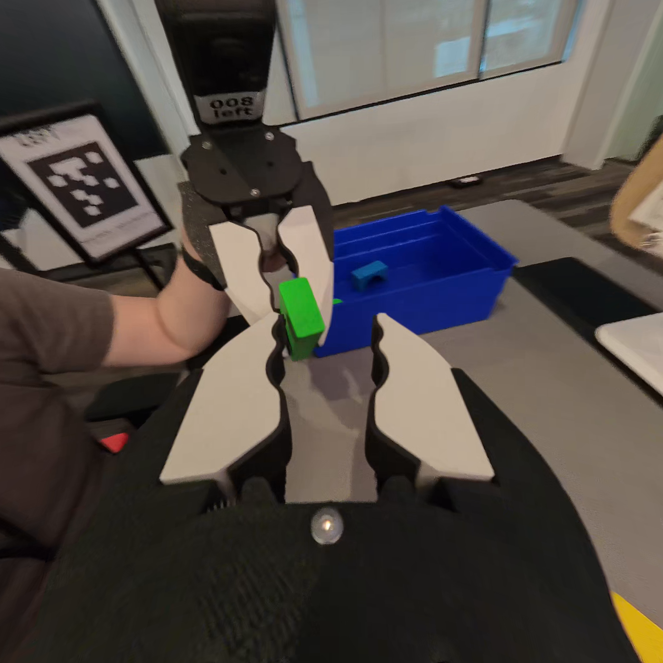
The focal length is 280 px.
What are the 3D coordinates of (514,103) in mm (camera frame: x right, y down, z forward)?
(1590, -1984, 2420)

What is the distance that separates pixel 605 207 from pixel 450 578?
288.1 centimetres

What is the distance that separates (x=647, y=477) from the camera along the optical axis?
24.9cm

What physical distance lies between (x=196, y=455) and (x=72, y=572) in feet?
0.082

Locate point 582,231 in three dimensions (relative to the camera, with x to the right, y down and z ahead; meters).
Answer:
(1.632, -0.648, 1.810)

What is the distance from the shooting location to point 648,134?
233.6cm

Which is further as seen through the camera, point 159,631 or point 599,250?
point 599,250

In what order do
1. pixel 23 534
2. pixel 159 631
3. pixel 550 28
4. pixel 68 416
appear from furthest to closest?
pixel 550 28
pixel 68 416
pixel 23 534
pixel 159 631

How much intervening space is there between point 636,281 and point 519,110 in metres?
3.017

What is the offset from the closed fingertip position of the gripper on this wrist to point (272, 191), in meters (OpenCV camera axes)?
(-0.036, -0.083, 0.032)

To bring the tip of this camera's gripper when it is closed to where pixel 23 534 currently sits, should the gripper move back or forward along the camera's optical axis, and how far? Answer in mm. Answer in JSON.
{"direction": "forward", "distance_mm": 142}

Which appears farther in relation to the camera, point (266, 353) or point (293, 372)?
point (293, 372)

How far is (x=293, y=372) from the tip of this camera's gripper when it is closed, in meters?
0.281

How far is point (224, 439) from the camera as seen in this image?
7.0cm

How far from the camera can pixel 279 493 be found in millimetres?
294

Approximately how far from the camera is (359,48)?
6.963 ft

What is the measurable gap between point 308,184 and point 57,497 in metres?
0.445

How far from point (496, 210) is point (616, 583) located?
67.9cm

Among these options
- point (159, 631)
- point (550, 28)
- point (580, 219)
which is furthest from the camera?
point (550, 28)

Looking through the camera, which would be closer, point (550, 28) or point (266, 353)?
point (266, 353)

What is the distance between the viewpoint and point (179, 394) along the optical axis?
0.272ft

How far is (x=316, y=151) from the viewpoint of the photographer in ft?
8.108

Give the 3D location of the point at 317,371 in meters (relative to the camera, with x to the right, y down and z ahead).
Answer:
(-0.021, 0.058, 0.407)

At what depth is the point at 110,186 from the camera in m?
0.698

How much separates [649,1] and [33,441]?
3.758 m

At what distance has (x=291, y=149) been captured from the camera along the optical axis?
0.185 meters

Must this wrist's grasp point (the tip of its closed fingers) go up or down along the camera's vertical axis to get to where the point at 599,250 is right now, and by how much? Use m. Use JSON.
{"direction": "up", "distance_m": 0.134}
